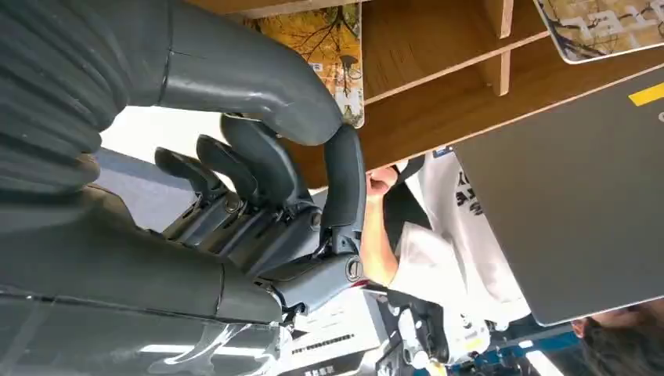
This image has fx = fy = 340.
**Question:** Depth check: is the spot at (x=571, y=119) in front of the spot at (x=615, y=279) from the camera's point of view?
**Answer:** no

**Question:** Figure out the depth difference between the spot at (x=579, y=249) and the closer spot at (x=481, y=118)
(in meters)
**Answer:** 0.090

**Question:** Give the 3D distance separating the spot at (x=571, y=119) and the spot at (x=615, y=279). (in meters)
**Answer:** 0.133

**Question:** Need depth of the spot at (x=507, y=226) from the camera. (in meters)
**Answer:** 0.270

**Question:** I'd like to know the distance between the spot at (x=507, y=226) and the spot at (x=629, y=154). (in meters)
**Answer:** 0.105

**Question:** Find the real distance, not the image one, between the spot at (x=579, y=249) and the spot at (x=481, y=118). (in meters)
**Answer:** 0.162

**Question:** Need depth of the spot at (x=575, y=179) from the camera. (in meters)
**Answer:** 0.264

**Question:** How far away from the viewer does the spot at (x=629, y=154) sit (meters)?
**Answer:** 0.256

